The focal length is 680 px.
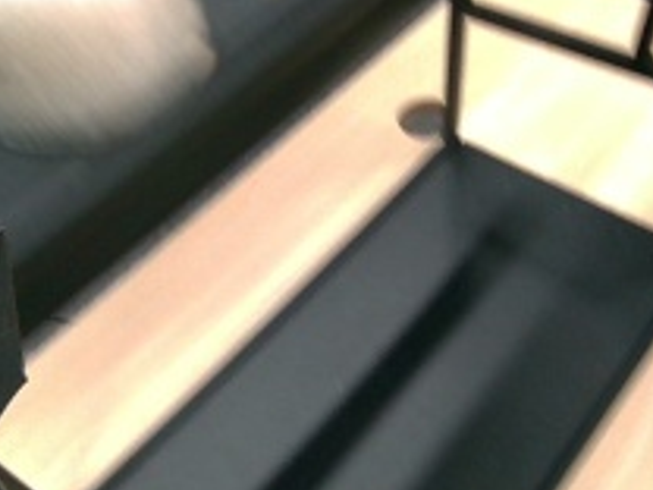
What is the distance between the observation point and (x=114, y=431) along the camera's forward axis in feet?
1.435

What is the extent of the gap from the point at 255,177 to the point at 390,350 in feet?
0.653

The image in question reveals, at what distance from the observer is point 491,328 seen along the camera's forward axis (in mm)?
451

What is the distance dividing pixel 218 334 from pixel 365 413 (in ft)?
0.390

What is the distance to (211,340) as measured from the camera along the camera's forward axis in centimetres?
47.2

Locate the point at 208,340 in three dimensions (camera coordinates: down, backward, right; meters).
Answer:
(0.066, -0.473, -0.083)

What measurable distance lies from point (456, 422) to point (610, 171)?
244 mm

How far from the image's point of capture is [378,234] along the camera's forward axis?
0.510 metres

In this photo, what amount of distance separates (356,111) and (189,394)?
0.295 metres

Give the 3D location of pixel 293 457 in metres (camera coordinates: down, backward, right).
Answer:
(0.126, -0.410, -0.021)

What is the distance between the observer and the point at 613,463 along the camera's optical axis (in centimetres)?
39.6

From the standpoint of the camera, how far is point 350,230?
0.521 meters

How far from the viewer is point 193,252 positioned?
0.523 meters

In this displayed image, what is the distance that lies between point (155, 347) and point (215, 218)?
0.393 ft

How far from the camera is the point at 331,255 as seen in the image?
0.503 m

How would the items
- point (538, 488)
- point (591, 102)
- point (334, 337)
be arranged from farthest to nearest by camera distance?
point (591, 102) → point (334, 337) → point (538, 488)

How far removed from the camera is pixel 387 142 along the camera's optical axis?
1.888 ft

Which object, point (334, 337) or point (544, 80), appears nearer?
point (334, 337)

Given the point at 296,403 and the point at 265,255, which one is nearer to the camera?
the point at 296,403

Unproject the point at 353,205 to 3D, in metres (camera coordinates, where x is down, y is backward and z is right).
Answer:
(-0.031, -0.536, 0.020)

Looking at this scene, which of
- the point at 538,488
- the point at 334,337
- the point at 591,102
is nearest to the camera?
the point at 538,488

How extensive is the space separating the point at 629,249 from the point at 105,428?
0.372m
